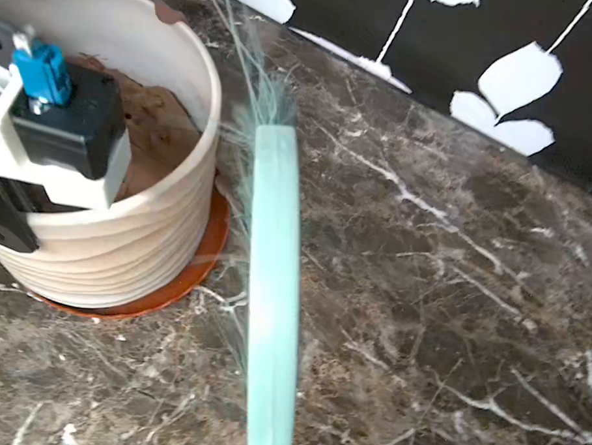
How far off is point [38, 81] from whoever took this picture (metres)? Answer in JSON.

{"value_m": 0.149}

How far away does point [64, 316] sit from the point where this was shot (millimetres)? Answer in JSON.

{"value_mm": 383}

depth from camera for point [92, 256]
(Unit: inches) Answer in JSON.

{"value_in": 11.0}

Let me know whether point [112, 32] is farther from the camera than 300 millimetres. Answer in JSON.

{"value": true}

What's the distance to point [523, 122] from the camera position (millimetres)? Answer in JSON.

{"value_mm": 617}

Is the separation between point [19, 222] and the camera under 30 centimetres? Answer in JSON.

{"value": true}

